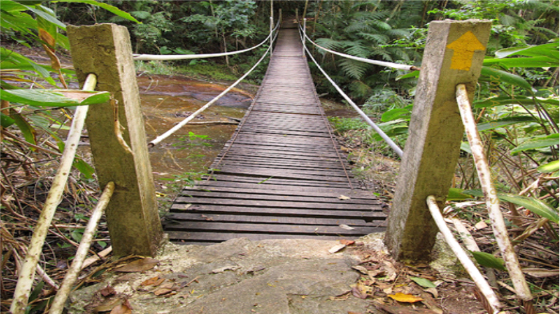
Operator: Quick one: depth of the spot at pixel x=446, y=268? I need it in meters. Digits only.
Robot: 1.265
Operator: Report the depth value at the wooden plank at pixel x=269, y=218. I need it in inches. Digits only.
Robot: 70.0
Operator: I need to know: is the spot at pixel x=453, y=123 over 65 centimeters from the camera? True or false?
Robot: True
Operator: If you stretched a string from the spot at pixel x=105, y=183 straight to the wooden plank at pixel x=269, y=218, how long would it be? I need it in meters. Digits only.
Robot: 0.790
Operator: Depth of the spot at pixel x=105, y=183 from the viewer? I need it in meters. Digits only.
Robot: 1.218
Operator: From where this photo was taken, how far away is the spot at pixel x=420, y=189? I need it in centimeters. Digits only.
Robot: 121.9
